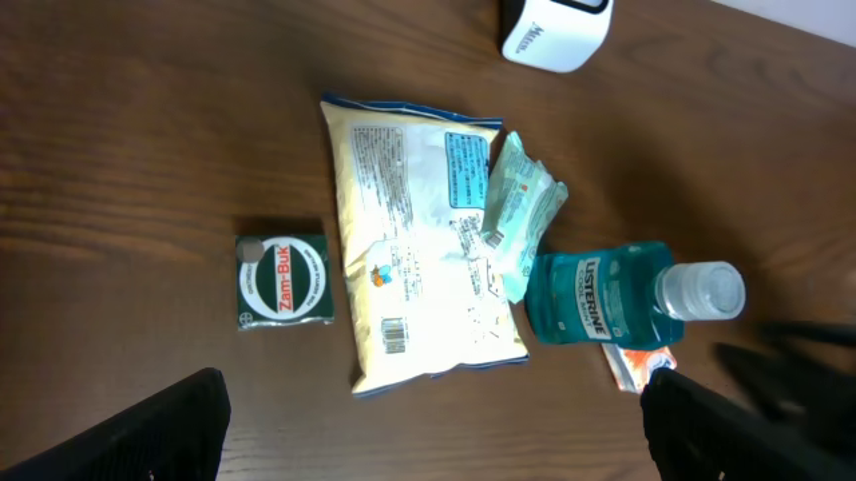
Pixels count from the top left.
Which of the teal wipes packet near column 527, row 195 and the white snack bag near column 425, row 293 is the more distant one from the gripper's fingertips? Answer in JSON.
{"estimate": "teal wipes packet"}
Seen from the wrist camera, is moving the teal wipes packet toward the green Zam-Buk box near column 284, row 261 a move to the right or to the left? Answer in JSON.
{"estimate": "left"}
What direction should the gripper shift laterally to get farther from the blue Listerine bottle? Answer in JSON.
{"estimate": "left"}
